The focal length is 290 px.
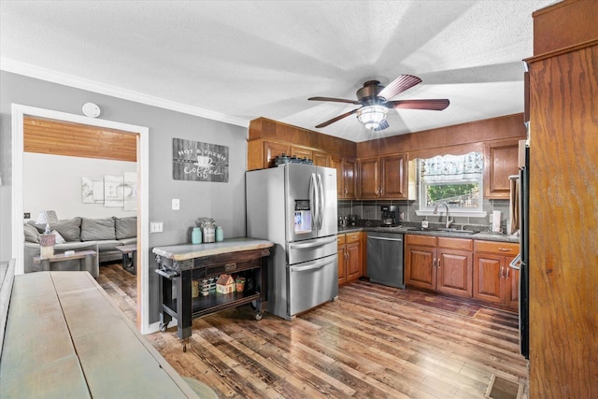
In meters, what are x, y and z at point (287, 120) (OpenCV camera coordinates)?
(-0.15, -1.00, 3.63)

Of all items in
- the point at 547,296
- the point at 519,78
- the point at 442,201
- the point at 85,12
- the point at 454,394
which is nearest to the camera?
the point at 547,296

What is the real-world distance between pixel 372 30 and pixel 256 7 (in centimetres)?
70

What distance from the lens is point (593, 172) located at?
1.21 m

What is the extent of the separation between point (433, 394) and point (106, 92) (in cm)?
353

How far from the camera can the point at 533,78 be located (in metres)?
1.35

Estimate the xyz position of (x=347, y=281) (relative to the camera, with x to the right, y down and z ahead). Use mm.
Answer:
(712, 1216, 4250)

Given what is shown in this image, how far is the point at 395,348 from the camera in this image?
2.51m

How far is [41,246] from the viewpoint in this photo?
14.1 feet

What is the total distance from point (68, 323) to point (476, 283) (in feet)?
13.0

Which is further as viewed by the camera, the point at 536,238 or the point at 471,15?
the point at 471,15

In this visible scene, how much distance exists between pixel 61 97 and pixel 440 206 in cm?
466

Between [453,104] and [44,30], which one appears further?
[453,104]

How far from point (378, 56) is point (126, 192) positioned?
22.3 feet

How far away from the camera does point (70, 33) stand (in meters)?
1.78

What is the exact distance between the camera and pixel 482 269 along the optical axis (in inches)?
137

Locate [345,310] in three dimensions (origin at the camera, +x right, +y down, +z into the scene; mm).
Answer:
(543, 1306, 3375)

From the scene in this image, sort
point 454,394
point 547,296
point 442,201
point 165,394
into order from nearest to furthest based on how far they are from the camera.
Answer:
point 165,394 < point 547,296 < point 454,394 < point 442,201

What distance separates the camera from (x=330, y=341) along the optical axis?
2.64m

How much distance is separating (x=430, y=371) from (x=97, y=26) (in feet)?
10.6

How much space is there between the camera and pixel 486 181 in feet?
12.3

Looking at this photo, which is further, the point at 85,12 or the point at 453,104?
the point at 453,104

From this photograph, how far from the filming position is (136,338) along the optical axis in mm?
895
